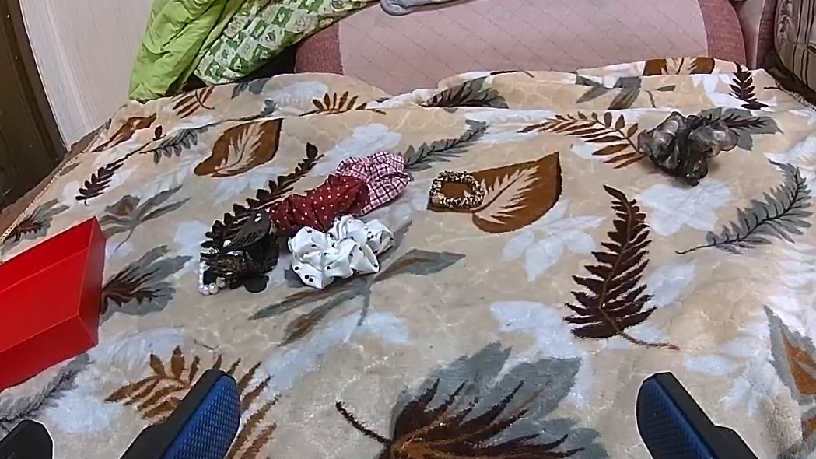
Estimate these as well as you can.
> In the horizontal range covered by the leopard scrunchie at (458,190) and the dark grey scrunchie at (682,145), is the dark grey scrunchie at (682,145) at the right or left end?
Right.
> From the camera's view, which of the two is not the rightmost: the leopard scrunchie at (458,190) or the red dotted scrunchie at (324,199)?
The red dotted scrunchie.
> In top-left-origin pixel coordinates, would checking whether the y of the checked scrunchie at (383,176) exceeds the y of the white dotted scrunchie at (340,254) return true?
No.
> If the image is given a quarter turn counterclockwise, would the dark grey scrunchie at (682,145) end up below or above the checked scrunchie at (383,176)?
Above.
